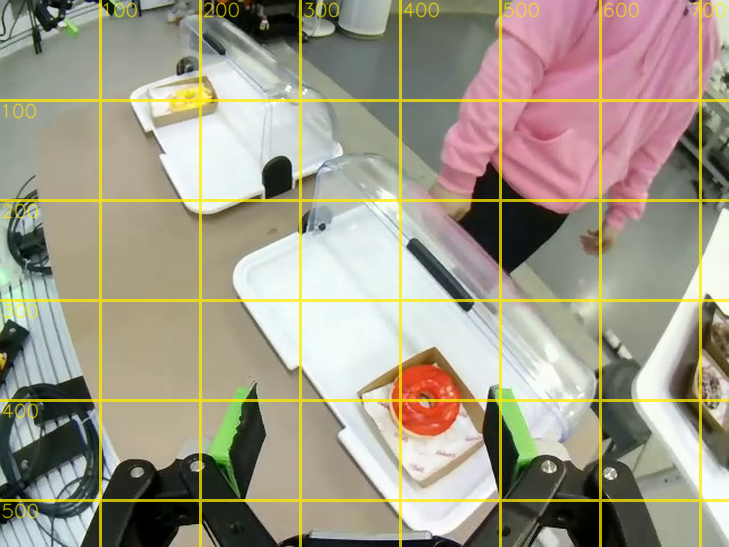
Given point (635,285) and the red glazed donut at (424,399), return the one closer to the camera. The red glazed donut at (424,399).
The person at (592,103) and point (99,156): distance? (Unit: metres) 0.885 meters.
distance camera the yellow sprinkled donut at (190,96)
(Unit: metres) 0.761 meters.
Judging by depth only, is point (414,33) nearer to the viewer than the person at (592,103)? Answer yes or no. No.
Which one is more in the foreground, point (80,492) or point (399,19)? Point (80,492).
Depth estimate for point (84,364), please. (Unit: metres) 0.468 meters.
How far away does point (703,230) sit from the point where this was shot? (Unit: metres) 2.594 meters.
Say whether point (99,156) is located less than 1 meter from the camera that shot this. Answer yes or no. Yes.
